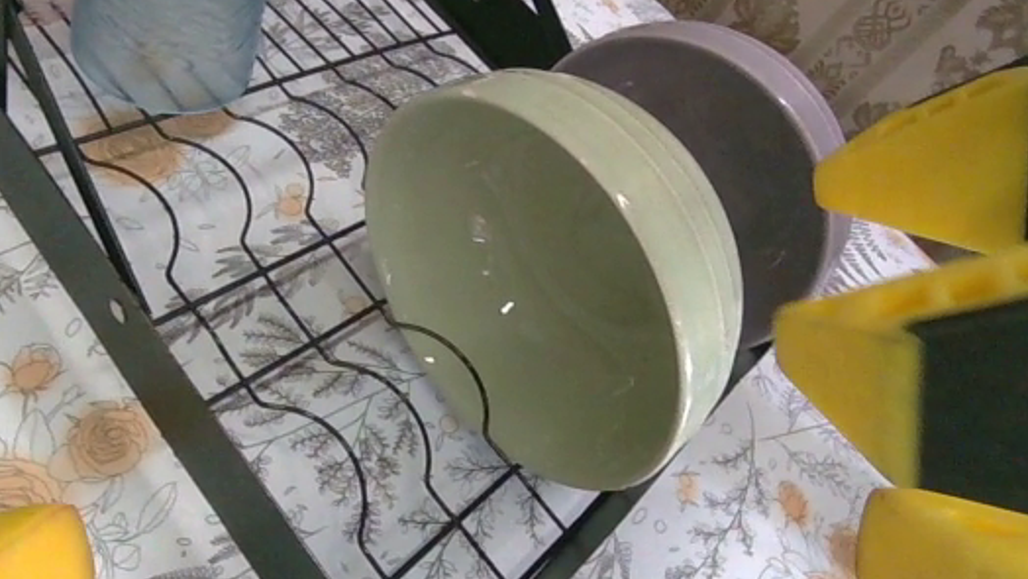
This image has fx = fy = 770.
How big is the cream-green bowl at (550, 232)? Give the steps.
Real size ≈ 13.5 cm
Edges: (452, 85), (672, 452)
Apparent size = √((672 − 452)² + (452 − 85)²) = 428 px
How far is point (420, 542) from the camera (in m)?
0.303
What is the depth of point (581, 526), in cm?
28.7
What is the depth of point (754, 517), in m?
0.379
